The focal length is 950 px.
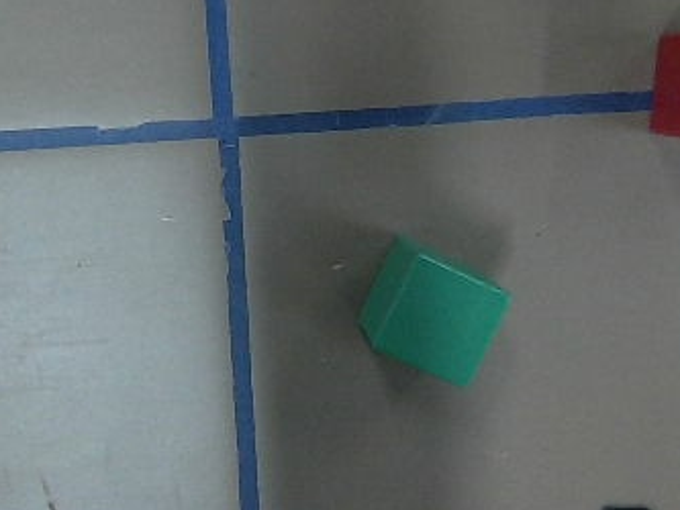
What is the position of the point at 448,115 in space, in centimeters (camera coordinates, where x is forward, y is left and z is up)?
(47.0, -5.3, 6.9)

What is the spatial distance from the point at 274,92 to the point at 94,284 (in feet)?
0.427

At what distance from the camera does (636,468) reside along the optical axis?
0.522m

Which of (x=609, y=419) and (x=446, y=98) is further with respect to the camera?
(x=609, y=419)

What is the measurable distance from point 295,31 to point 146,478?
23.9 centimetres

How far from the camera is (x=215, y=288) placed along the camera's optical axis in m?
0.472

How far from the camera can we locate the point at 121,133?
449mm

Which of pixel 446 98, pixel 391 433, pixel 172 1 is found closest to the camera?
pixel 172 1

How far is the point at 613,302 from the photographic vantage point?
0.502 meters

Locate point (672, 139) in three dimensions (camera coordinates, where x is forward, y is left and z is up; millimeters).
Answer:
(489, -164, 58)

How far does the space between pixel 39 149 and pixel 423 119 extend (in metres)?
0.188

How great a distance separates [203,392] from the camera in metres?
0.482

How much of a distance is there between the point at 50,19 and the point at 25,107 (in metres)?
0.044

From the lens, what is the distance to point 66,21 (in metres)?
0.435

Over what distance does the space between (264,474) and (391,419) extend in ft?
0.233

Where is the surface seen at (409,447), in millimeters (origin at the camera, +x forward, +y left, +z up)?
(502, -35, -99)

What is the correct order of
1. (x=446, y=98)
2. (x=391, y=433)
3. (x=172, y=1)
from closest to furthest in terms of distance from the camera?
(x=172, y=1) → (x=446, y=98) → (x=391, y=433)

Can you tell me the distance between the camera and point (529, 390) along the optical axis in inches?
19.88

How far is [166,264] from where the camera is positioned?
1.527ft

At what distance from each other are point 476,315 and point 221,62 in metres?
0.168

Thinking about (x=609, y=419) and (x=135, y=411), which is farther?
(x=609, y=419)

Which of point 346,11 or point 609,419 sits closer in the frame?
point 346,11

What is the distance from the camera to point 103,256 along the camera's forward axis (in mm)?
460
